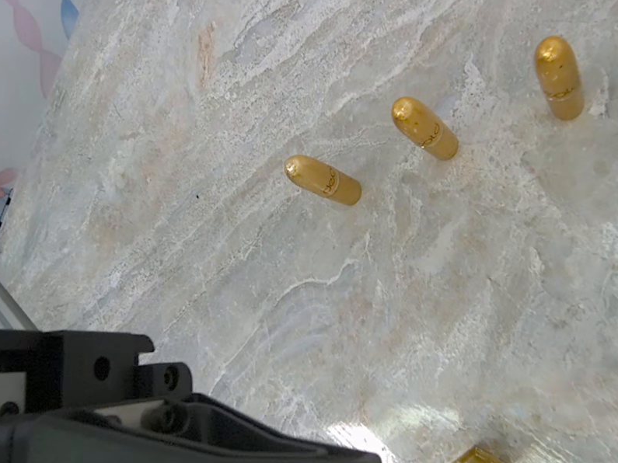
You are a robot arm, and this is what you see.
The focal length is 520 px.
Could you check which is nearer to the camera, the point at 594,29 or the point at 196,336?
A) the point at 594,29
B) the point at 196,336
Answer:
A
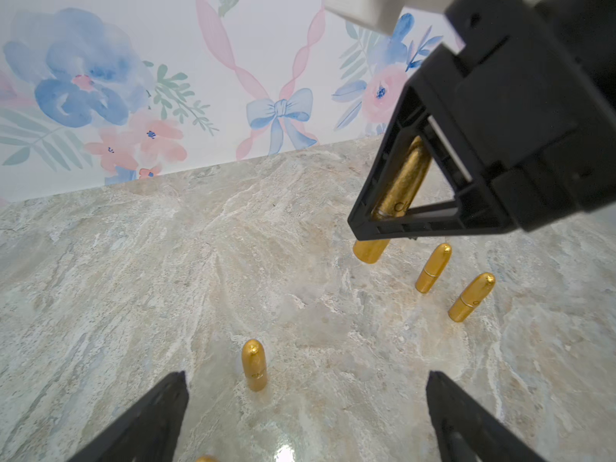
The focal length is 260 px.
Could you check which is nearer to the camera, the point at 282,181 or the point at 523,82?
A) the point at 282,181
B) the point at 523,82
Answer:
B
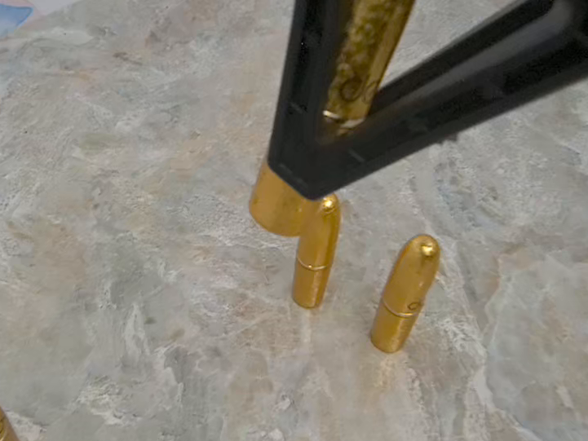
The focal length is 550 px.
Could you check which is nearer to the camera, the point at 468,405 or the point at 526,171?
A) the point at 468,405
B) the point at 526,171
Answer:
A
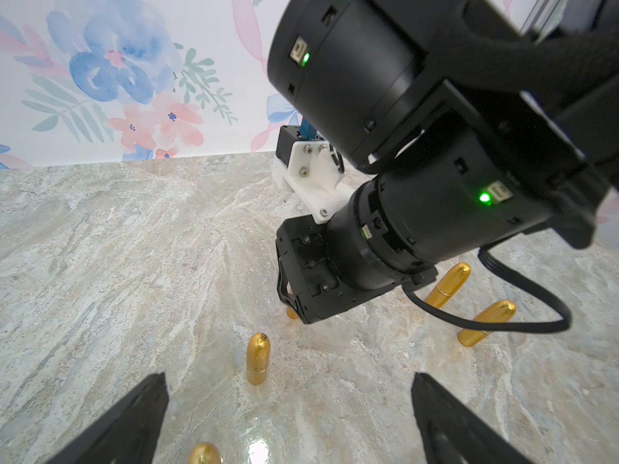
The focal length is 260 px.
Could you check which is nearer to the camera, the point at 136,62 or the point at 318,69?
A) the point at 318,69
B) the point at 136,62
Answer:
A
